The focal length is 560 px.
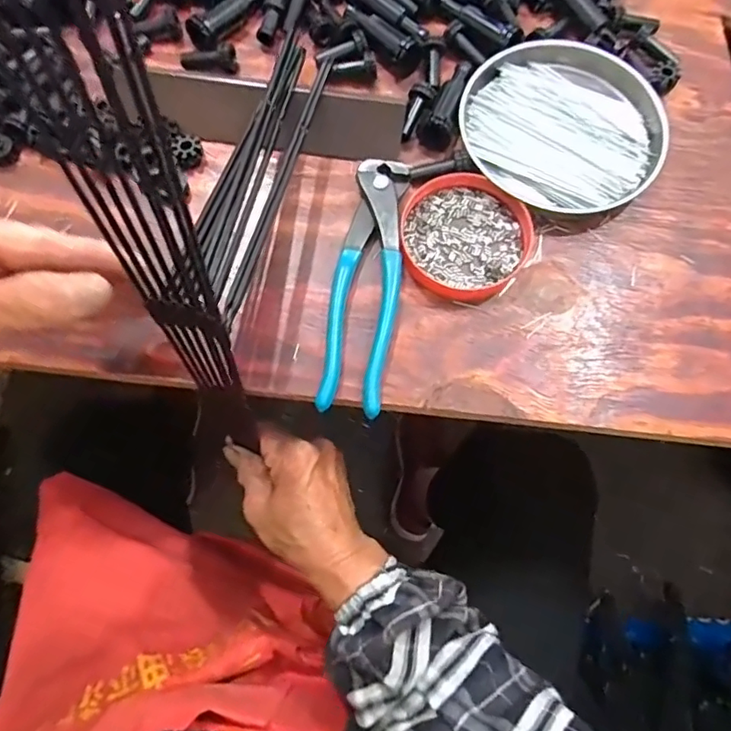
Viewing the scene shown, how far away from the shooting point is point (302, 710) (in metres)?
0.380

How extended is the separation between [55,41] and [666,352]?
467 mm

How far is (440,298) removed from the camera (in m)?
0.351

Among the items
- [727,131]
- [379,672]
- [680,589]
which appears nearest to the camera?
[379,672]

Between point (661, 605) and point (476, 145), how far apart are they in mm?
991

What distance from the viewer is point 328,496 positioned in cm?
36.8

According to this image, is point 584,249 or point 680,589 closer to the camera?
point 584,249

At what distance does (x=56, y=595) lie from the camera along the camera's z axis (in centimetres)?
48.3

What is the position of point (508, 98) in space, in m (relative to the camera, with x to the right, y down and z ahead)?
(0.099, -0.184, 0.389)

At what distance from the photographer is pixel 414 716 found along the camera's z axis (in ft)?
1.021

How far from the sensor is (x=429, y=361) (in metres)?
0.341

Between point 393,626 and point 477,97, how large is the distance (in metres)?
0.344

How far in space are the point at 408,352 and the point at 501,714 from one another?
20.4 centimetres

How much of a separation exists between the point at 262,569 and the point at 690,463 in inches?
36.01

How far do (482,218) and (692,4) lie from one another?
25.3 cm

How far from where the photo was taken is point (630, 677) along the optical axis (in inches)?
34.30

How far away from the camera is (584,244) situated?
366 mm

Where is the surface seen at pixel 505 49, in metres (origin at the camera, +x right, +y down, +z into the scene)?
(0.096, -0.218, 0.389)

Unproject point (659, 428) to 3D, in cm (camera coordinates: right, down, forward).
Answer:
(17.3, 3.7, 33.1)

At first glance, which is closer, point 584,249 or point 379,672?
point 379,672

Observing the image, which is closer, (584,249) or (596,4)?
(584,249)

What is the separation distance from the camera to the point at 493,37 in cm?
39.0

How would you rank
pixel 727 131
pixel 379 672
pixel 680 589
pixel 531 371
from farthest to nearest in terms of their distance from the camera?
pixel 680 589
pixel 727 131
pixel 531 371
pixel 379 672
